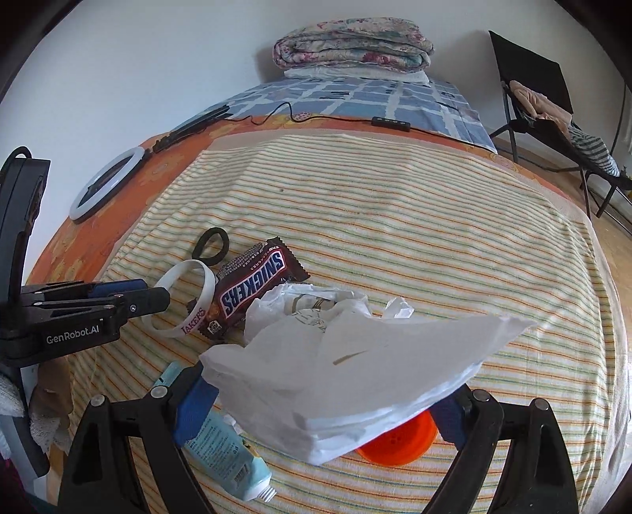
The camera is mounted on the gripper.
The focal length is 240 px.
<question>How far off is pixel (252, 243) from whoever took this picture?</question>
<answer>Close to 0.191 metres.</answer>
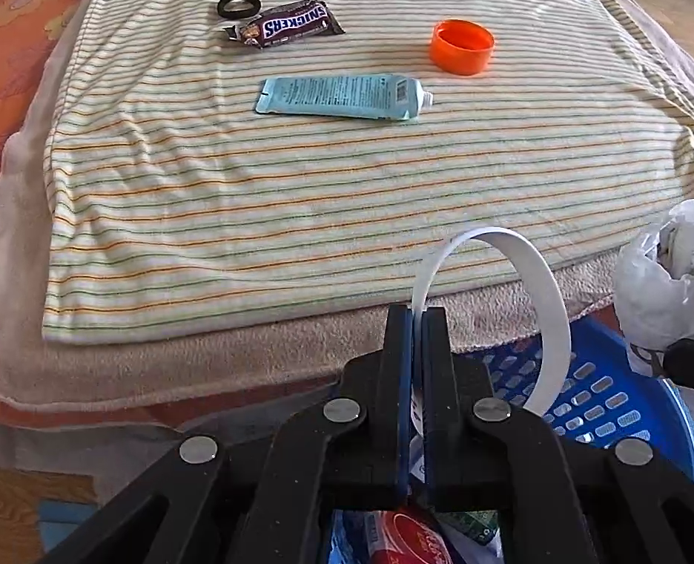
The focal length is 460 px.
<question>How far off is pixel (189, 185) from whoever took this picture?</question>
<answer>Close to 0.236 metres.</answer>
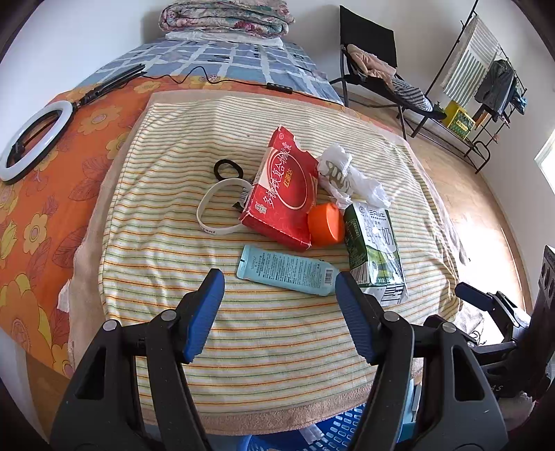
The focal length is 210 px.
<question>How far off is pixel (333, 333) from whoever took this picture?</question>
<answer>Close to 0.190 metres.</answer>
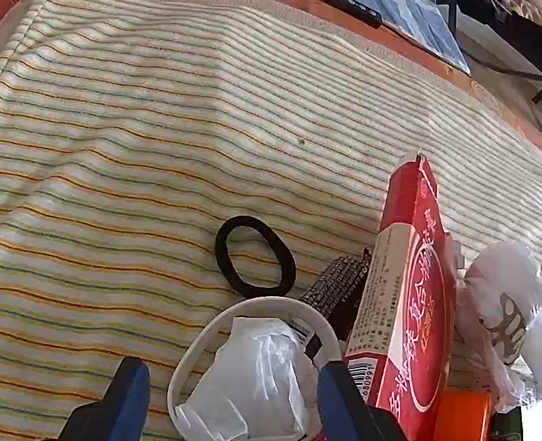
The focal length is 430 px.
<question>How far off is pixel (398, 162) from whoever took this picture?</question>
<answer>Close to 0.281 metres.</answer>
